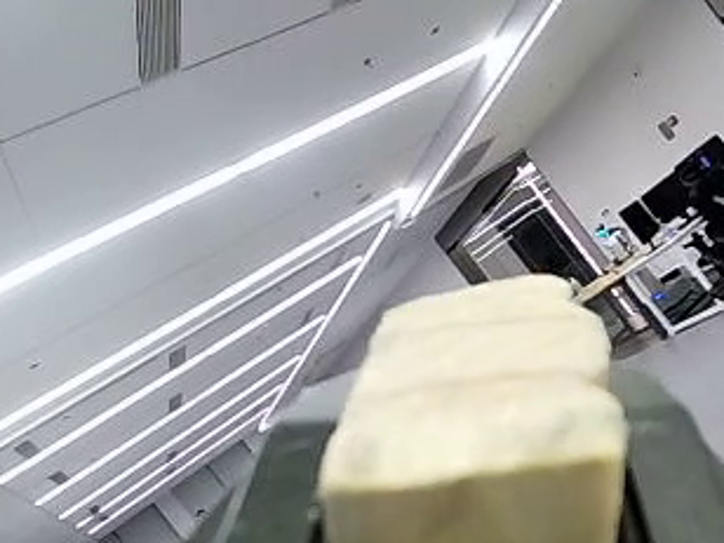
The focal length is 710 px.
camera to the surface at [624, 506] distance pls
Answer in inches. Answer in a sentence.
The surface at [624, 506] sits 2.4 inches from the camera.
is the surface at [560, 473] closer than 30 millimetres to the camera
No
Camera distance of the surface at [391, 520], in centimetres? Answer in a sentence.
From the lens, the surface at [391, 520] is about 6.0 centimetres away.
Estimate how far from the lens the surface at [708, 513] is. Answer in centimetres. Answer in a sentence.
The z-distance from the camera to the surface at [708, 513] is 5.7 centimetres.
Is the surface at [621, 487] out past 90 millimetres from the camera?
No
